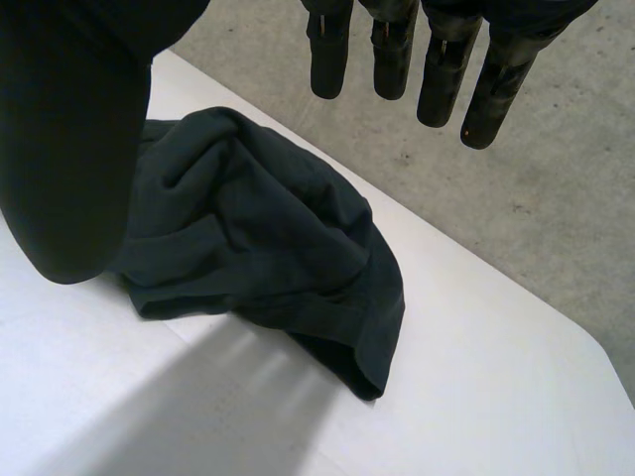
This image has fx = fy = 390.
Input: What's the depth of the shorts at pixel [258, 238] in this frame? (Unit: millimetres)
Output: 283
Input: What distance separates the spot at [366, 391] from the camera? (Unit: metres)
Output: 0.285
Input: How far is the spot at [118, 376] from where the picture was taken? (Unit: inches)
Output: 8.1
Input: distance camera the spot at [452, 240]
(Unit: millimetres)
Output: 698
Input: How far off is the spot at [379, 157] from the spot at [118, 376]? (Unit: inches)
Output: 23.3
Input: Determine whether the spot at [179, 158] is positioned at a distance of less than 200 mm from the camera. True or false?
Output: false
